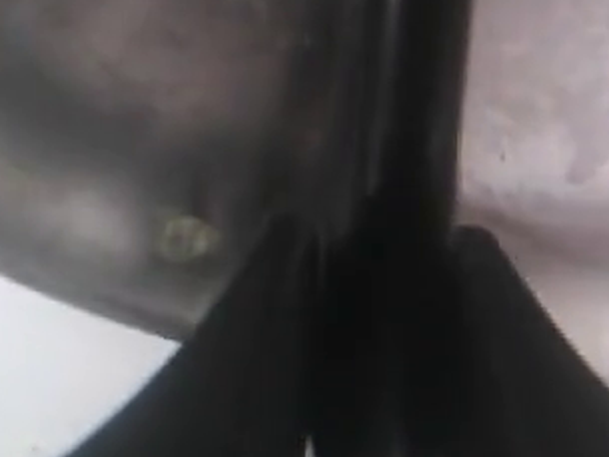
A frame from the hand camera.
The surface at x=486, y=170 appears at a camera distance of 13cm.
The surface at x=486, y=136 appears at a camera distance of 13cm.
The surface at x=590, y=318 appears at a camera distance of 15cm.
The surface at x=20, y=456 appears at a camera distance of 17cm.
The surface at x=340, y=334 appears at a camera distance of 10cm.
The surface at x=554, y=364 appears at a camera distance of 9cm.
